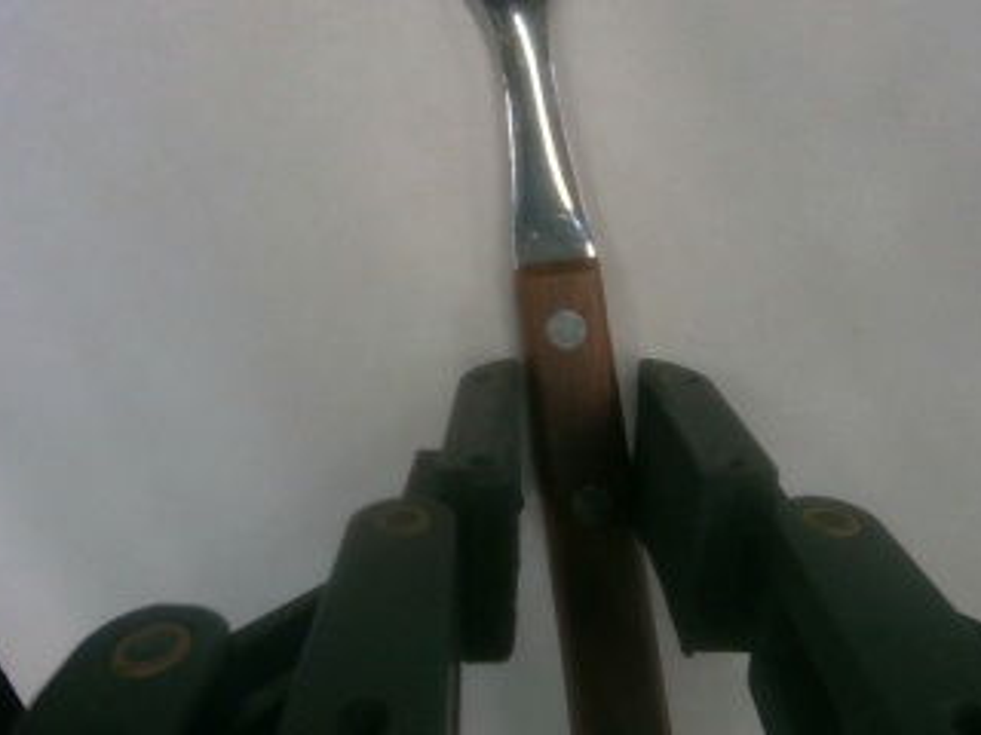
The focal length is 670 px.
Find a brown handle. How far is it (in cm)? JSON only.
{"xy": [577, 424], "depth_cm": 8.9}
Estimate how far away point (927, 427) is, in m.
0.111
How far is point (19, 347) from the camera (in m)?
0.111
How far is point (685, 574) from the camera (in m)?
0.074
